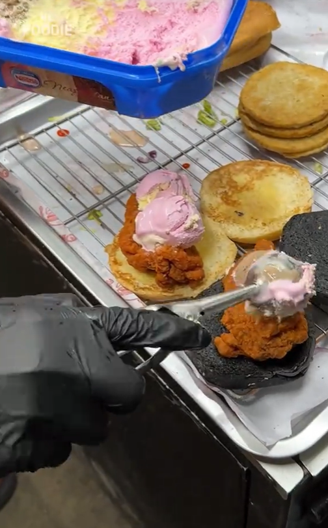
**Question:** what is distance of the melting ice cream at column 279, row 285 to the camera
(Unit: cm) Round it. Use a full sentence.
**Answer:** The melting ice cream at column 279, row 285 sits 78 centimetres from the camera.

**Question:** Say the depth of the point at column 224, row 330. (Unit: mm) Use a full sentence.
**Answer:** The depth of the point at column 224, row 330 is 833 millimetres.

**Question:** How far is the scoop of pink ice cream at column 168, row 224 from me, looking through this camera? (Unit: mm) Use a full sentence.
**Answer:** The estimated depth of the scoop of pink ice cream at column 168, row 224 from the camera is 880 millimetres.

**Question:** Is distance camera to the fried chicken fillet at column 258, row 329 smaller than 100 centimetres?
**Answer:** yes

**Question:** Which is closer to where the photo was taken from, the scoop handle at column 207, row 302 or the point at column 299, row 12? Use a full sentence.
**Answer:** Of the two, the scoop handle at column 207, row 302 and the point at column 299, row 12, the one nearest the camera is the scoop handle at column 207, row 302.

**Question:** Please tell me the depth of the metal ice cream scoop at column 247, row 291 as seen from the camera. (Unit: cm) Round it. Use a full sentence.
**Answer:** From the viewpoint of this photo, the metal ice cream scoop at column 247, row 291 is 78 centimetres away.

